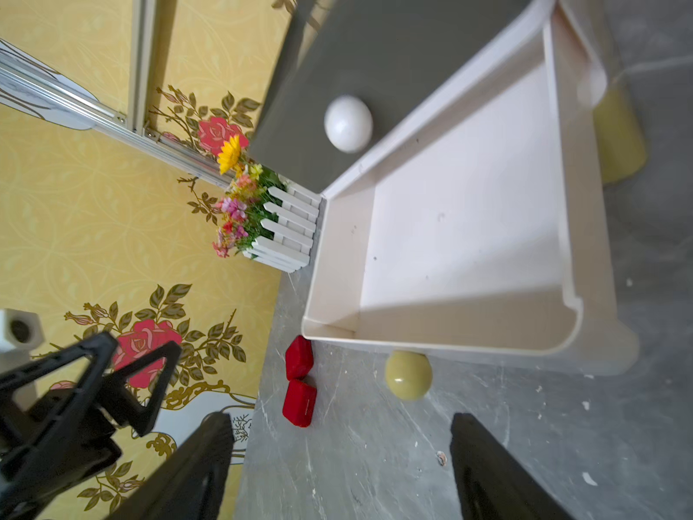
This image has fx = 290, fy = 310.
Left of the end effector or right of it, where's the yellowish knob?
right
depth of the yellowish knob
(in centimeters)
approximately 17.2 centimeters
